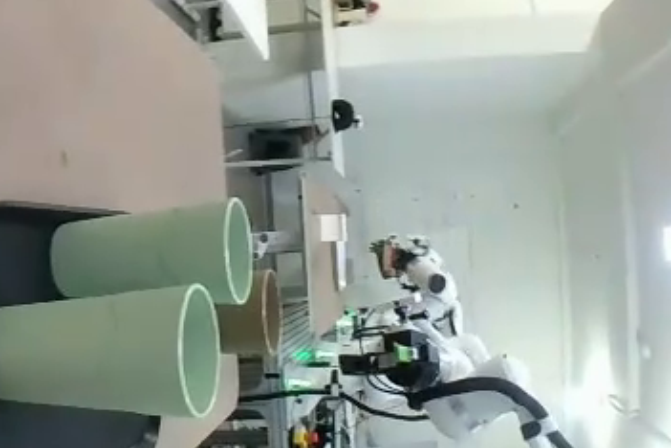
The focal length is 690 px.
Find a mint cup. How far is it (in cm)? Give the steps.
Location: (136, 349)
Edge pixels: (97, 297), (97, 408)
Size in pixels = 408 - 297 = 111 px
Actual size ≈ 7.2 cm
Distance from the camera = focal length * actual size / size in pixels = 690 * 7.2 / 111 = 44.8 cm
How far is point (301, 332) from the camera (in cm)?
270.3
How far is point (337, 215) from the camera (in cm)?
297.7
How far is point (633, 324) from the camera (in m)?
3.931
